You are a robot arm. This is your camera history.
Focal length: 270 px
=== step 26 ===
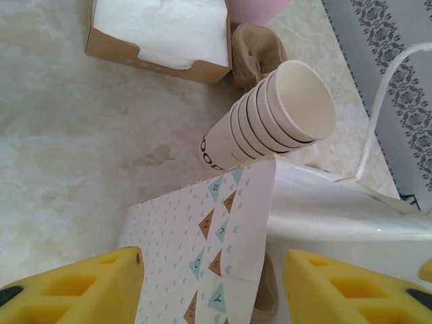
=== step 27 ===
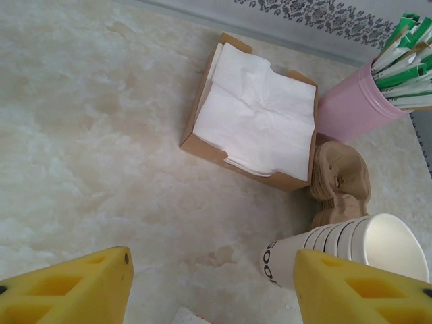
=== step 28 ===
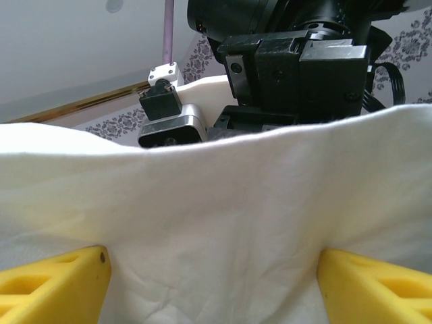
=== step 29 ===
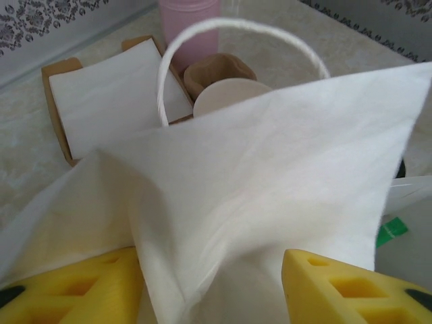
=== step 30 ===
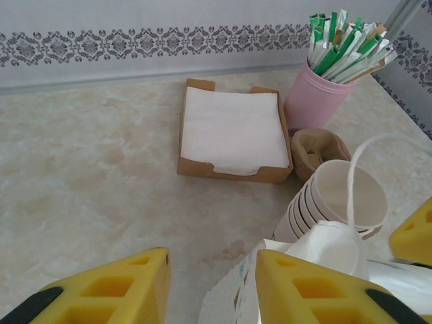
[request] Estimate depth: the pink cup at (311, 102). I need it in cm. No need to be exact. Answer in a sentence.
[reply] The distance from the camera to the pink cup at (311, 102) comes out to 51 cm.
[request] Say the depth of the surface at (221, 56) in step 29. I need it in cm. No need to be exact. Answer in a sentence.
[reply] The surface at (221, 56) in step 29 sits 45 cm from the camera.
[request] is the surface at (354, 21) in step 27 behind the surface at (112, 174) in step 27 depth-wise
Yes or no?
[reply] yes
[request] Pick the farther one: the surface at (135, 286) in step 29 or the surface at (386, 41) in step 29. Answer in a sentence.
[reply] Of the surface at (135, 286) in step 29 and the surface at (386, 41) in step 29, the one sitting further away is the surface at (386, 41) in step 29.
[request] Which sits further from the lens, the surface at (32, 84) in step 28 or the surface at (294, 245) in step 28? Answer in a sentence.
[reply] Checking the surface at (294, 245) in step 28 against the surface at (32, 84) in step 28, the farther from the camera turns out to be the surface at (32, 84) in step 28.
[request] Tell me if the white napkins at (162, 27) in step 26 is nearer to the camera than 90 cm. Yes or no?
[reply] yes
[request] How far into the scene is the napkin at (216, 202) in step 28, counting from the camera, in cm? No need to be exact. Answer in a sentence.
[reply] Along the camera's viewing axis, the napkin at (216, 202) in step 28 is 8 cm out.
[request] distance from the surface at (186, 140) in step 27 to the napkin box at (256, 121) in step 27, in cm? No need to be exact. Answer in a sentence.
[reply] The Euclidean distance from the surface at (186, 140) in step 27 to the napkin box at (256, 121) in step 27 measures 12 cm.
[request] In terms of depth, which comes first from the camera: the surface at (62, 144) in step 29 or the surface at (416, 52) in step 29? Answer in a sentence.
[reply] Of the surface at (62, 144) in step 29 and the surface at (416, 52) in step 29, the lower depth value goes to the surface at (62, 144) in step 29.
